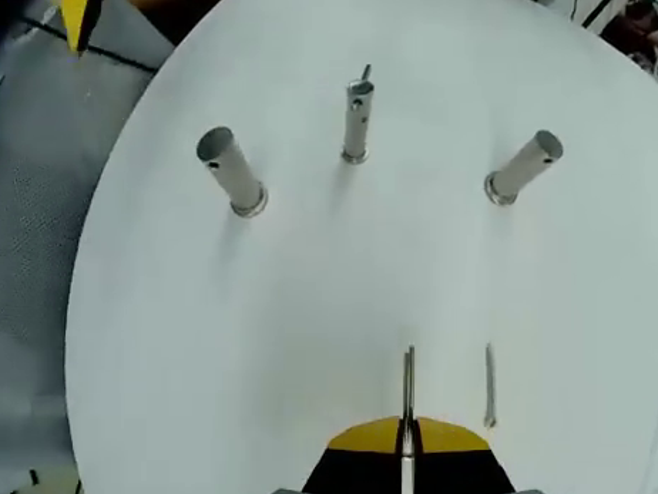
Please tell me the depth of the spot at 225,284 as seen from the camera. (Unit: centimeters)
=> ~17.9 centimeters.
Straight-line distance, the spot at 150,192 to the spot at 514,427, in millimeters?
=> ~308 millimeters.
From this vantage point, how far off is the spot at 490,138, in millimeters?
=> ~199 millimeters.
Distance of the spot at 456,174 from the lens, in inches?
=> ~7.5 inches.
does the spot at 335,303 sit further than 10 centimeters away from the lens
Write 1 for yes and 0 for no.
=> 1
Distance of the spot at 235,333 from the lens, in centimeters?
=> ~17.0 centimeters.
